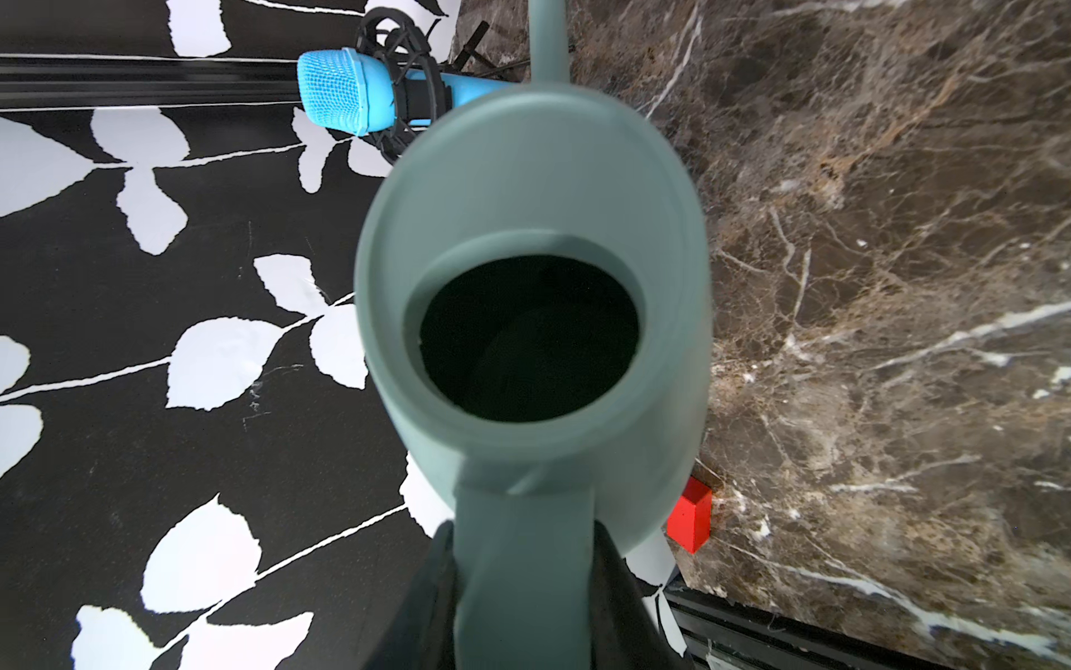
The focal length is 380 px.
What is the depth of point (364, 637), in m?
0.342
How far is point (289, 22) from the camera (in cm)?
42.9
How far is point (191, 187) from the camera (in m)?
0.403
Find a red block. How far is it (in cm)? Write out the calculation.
Pixel: (689, 520)
Endpoints: (680, 544), (709, 488)
Size in pixels = sqrt((709 - 680)**2 + (544 - 488)**2) = 63 px
Real size ~ 6.0 cm
Distance = focal length * real size / size in pixels = 380 * 6.0 / 63 = 36.2 cm
